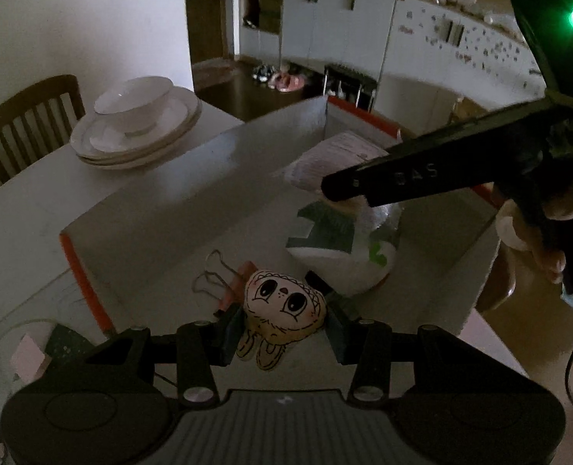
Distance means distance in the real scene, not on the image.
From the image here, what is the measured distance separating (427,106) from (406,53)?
36.3cm

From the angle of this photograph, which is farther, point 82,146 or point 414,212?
point 82,146

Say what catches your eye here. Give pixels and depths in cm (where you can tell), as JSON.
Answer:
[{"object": "open white box", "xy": [194, 184], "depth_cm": 23.3}, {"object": "thin wire binder clip", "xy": [219, 278]}, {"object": "small flat plush charm", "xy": [285, 309], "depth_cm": 12.8}]

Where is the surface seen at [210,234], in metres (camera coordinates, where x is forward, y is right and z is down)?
(0.285, -0.076, 0.002)

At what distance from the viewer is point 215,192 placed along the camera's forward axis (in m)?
0.258

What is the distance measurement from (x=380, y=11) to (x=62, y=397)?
2.058 metres

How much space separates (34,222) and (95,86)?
864 mm

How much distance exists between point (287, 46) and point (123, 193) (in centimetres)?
248.8

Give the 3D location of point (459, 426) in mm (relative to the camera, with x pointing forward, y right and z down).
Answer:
(41, 36, 39)

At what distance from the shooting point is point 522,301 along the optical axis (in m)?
1.137

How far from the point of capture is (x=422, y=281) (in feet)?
0.899

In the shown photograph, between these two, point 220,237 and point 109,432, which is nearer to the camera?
point 109,432

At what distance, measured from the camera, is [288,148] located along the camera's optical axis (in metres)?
0.297

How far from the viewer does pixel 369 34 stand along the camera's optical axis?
1532mm

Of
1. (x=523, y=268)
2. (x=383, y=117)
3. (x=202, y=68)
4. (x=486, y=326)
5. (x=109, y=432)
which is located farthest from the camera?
(x=202, y=68)

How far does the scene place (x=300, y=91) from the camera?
2.191m

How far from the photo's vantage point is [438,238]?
274mm

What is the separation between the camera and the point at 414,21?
1256 millimetres
